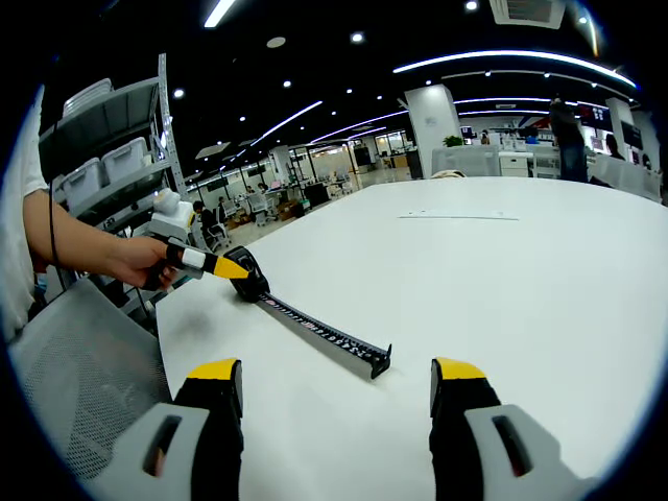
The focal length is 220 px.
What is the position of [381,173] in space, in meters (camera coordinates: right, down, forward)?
(1.153, -2.208, 5.395)

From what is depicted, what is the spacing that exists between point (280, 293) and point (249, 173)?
5876mm

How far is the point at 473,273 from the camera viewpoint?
0.810 feet

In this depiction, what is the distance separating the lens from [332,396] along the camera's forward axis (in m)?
0.16

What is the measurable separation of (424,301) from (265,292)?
235 millimetres

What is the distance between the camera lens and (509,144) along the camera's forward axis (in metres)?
3.29

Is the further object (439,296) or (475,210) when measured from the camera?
(475,210)

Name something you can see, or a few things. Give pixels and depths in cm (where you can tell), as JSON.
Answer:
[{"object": "hook", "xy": [381, 360], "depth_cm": 16.3}, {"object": "grey mesh chair", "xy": [73, 365]}]

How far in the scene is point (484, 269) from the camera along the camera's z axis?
246 millimetres

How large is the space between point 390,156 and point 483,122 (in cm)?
325.4

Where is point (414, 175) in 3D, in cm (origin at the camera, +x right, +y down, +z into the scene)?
(196.9, -209.4, 509.2)

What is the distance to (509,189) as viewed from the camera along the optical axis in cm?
54.3

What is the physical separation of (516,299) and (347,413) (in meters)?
0.21

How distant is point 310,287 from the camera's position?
33.4 centimetres

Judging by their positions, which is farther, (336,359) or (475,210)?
(475,210)

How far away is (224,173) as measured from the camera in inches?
196.76

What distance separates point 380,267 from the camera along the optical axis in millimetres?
332

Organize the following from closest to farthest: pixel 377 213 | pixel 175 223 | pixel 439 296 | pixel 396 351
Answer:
1. pixel 396 351
2. pixel 439 296
3. pixel 175 223
4. pixel 377 213
